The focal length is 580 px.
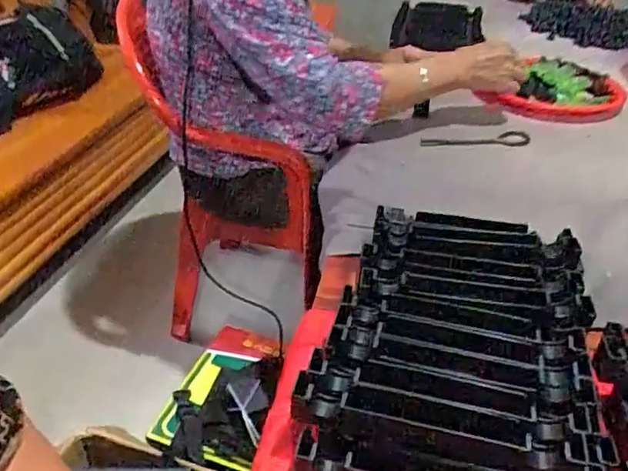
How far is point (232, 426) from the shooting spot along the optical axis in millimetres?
940

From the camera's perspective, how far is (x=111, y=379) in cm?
130.7

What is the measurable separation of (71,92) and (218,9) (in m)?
0.737

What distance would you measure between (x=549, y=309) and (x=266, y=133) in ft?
2.114

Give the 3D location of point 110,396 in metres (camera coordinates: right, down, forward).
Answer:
(-0.454, 0.360, 1.303)

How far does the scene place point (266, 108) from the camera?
93.2 cm

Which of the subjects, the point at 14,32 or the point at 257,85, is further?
the point at 14,32

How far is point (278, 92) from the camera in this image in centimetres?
87.7

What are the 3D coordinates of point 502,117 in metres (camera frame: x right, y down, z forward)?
(0.334, -0.209, 1.033)

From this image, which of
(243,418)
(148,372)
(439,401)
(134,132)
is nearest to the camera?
(439,401)

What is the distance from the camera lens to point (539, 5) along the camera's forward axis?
1.681 metres

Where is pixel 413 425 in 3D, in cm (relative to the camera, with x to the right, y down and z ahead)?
(6.8, 13.0, 40.0)

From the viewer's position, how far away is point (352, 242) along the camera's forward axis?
643 mm

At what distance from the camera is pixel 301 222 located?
102.3cm

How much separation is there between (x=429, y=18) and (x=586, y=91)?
58.7cm

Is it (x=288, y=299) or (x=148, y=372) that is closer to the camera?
(x=148, y=372)

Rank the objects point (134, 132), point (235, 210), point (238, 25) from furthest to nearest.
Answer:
point (134, 132) → point (235, 210) → point (238, 25)

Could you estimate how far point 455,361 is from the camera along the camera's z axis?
1.424 feet

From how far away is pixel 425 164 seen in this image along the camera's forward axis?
86.1 centimetres

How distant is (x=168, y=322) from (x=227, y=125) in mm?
547

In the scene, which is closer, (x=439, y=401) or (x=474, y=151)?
(x=439, y=401)

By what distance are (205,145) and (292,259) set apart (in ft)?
1.760

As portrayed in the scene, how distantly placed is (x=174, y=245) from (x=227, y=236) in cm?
37.5
